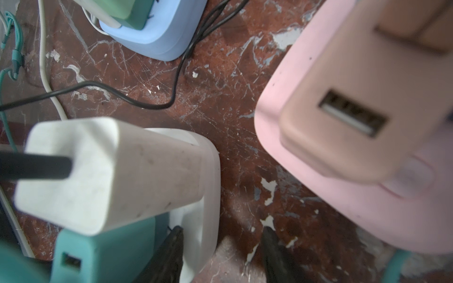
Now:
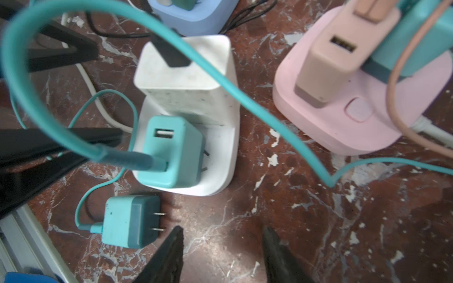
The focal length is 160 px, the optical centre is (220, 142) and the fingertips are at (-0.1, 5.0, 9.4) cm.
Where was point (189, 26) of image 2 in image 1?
[146, 48]
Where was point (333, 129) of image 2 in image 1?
[354, 207]
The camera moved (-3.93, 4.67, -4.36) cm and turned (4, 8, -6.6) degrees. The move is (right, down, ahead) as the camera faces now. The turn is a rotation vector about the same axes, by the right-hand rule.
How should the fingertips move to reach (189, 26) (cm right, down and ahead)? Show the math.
Match in image 1: (146, 48)
Lens distortion: small
Corrected for the turn = (146, 48) rotated by (-4, -8, 6.6) degrees = (132, 47)
Disparity in x = 132 - 189 = -57 px
Pixels from centre = 132 - 220 = -88 px
Depth = (focal length * move right - pixels from centre * move ahead) / disparity = (160 * (-3.93) - (-88) * (-4.36)) / (-57) = (-628.8 - 383.68) / (-57) = -1012.48 / (-57) = 17.8 cm
Right of the camera ≈ -3.4 cm
Down from the camera ≈ -12.1 cm
From the fingertips = (right, down, depth) - fingertips = (-3.4, -12.1, 17.8) - (-0.1, 5.0, 9.4) = (-3.3, -17.1, 8.4) cm
Between the fingers? no
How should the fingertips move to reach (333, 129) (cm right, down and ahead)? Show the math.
Match in image 1: (354, 207)
Lens distortion: small
Corrected for the turn = (354, 207) rotated by (-4, -8, 6.6) degrees = (315, 226)
Disparity in y = 226 - 129 = 97 px
Pixels from centre = 226 - 142 = 84 px
Depth = (focal length * move down - pixels from centre * move ahead) / disparity = (160 * 4.67 - 84 * (-4.36)) / 97 = (747.2 - (-366.24)) / 97 = 1113.44 / 97 = 11.5 cm
Right of the camera = (x - centre x) * depth / focal length = (333 - 220) * 11.5 / 160 = 8.1 cm
Down from the camera = (y - centre y) * depth / focal length = (129 - 142) * 11.5 / 160 = -0.9 cm
From the fingertips = (right, down, depth) - fingertips = (8.1, -0.9, 11.5) - (-0.1, 5.0, 9.4) = (8.2, -5.9, 2.1) cm
Between the fingers? no
